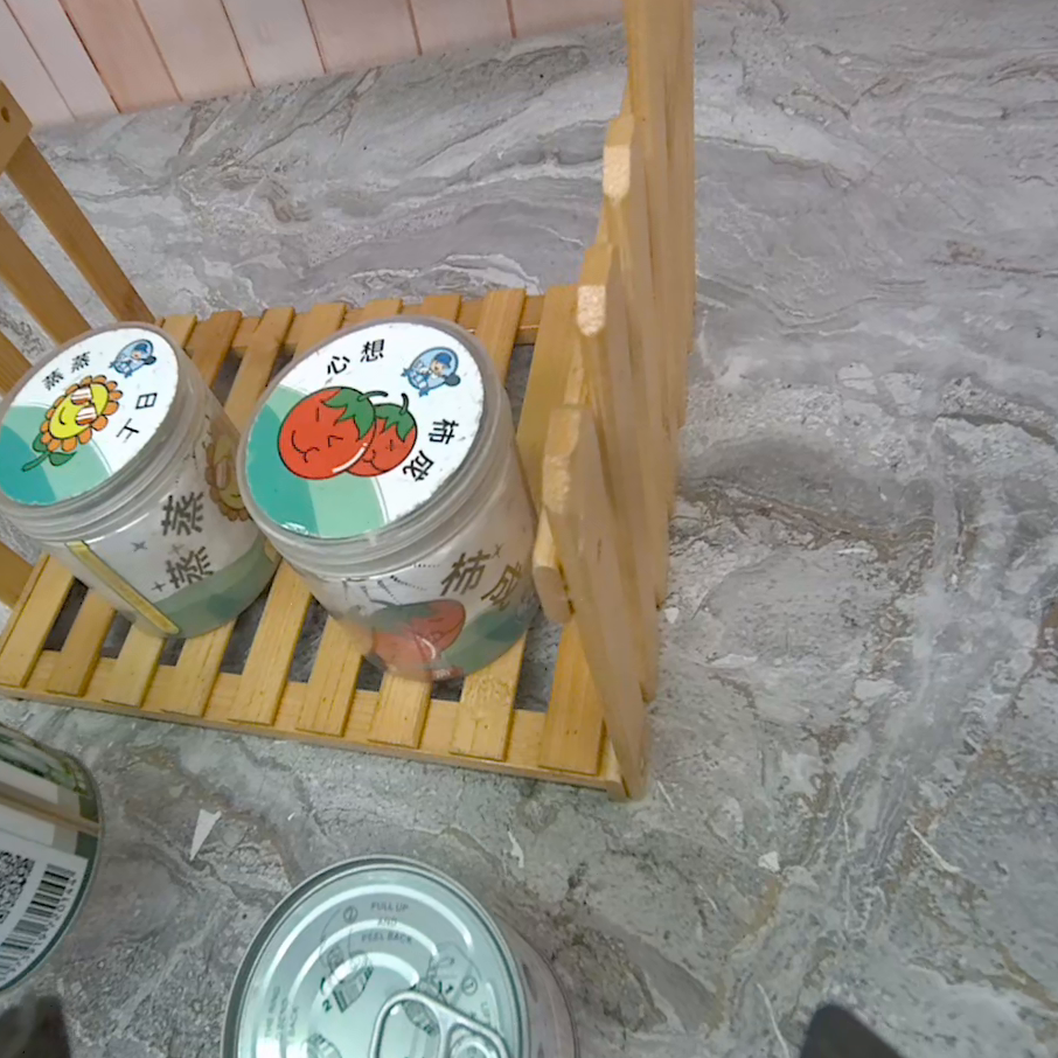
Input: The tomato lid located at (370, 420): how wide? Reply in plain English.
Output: A grasp on the tomato lid located at (370, 420) requires a jaw opening of about 0.077m.
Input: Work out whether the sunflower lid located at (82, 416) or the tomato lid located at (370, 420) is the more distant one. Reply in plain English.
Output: Comparing how far the sunflower lid located at (82, 416) and the tomato lid located at (370, 420) are from the camera, the farther is the sunflower lid.
